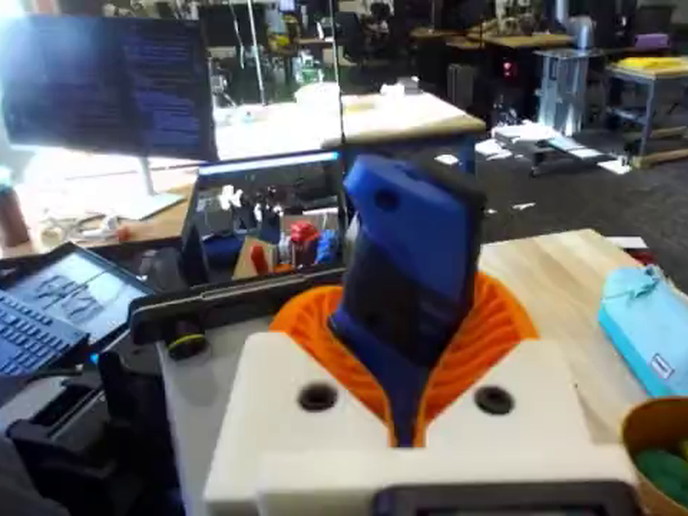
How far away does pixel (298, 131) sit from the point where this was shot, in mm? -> 2188
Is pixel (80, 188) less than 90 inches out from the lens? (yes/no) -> Yes.
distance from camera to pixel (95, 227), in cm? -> 138.6
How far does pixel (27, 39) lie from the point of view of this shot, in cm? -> 137.6
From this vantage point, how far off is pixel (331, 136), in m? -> 2.053
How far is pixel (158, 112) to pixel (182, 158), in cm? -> 12.5
